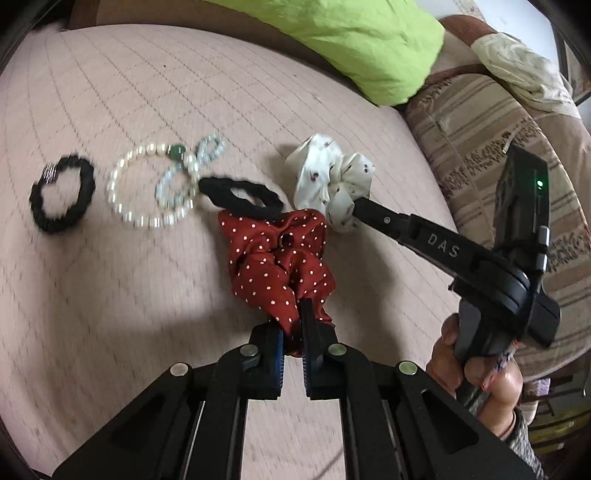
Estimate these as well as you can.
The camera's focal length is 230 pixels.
**Of the spot at (344, 312) and the spot at (448, 205), which lies nearer to the camera?
A: the spot at (448, 205)
B: the spot at (344, 312)**
B

**Of the spot at (371, 348) and the spot at (196, 272), which lies nearer to the camera?
A: the spot at (371, 348)
B: the spot at (196, 272)**
B

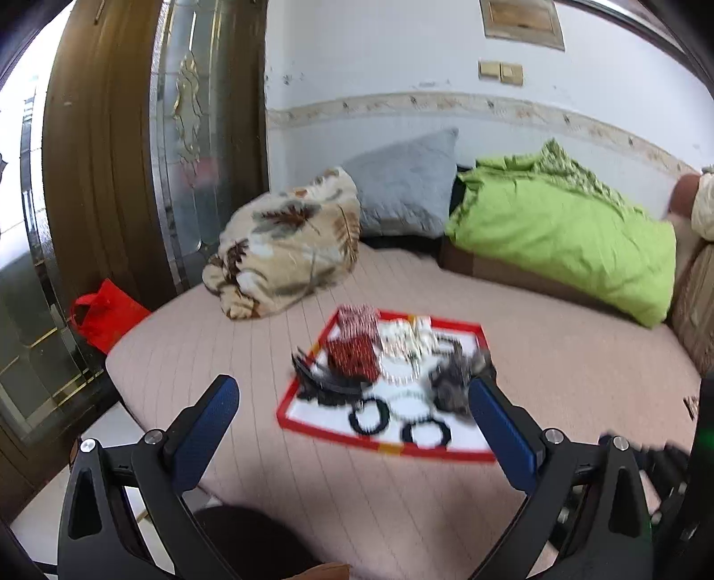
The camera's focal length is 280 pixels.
**Of the spot at (508, 209) and the spot at (400, 206), which lies nearer to the camera?
A: the spot at (508, 209)
B: the spot at (400, 206)**
A

